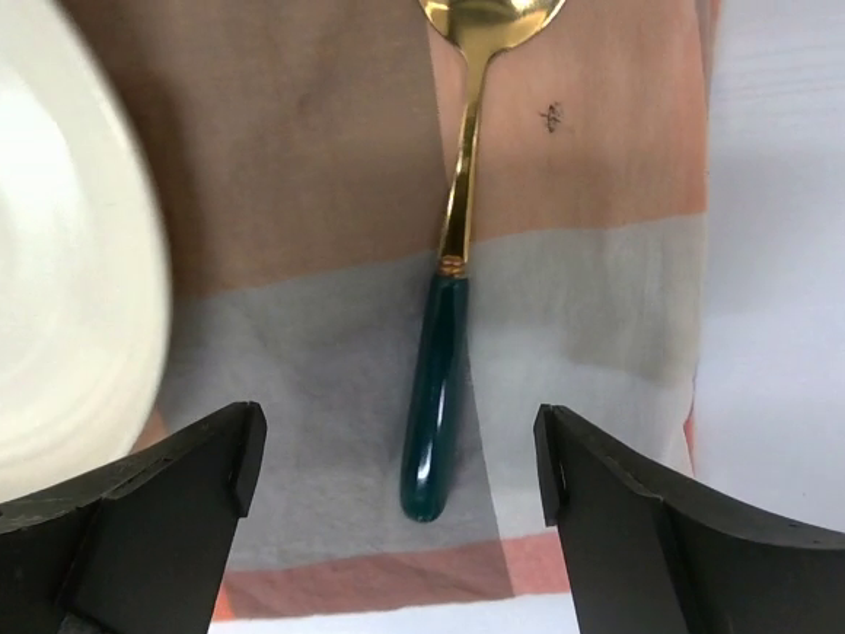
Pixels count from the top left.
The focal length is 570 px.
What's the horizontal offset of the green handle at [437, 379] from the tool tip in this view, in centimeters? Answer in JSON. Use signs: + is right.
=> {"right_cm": 1.1}
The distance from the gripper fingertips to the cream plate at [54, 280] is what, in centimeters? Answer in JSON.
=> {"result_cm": 10.5}
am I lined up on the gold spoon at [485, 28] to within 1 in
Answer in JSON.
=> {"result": false}
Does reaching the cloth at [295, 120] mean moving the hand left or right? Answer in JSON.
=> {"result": "left"}
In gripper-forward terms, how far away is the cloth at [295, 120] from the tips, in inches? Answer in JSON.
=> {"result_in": 2.1}
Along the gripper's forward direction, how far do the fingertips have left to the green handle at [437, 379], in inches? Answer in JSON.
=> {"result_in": 0.8}
